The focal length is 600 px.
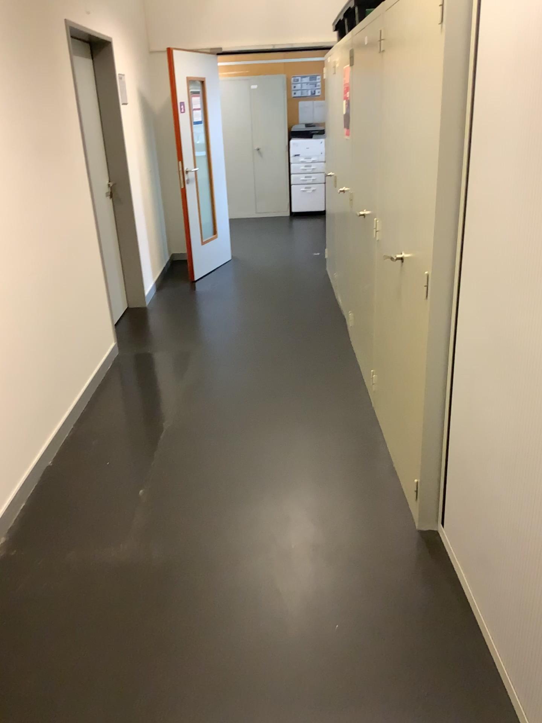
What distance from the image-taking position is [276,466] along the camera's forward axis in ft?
9.02

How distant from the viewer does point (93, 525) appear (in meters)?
2.41

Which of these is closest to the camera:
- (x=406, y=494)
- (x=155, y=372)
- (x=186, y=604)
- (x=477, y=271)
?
(x=477, y=271)

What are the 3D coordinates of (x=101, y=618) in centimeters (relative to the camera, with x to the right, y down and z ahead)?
(-55, 86, 196)

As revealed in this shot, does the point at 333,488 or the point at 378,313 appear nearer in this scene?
the point at 333,488

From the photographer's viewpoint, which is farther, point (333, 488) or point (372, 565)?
point (333, 488)

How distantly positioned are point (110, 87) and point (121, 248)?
1.22m

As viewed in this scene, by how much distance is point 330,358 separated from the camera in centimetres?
391

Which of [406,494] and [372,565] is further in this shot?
[406,494]

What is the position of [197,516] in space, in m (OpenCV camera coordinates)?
(-0.29, 0.66, 2.43)

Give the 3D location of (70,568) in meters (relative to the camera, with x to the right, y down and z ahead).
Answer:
(-0.72, 0.78, 2.18)

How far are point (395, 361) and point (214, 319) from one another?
2.45 metres

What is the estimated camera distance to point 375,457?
9.10 feet

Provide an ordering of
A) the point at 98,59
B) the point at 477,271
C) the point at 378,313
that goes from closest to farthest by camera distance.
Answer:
the point at 477,271, the point at 378,313, the point at 98,59

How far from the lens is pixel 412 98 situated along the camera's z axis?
2.05 m

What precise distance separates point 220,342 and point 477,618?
2.78 meters

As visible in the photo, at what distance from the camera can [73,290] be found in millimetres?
3256

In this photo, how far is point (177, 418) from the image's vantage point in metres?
3.22

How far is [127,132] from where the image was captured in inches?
195

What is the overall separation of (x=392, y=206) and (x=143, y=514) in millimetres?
1633

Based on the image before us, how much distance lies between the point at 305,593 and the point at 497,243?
128 cm

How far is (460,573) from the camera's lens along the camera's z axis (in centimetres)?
199

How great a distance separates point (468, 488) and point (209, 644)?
93 centimetres
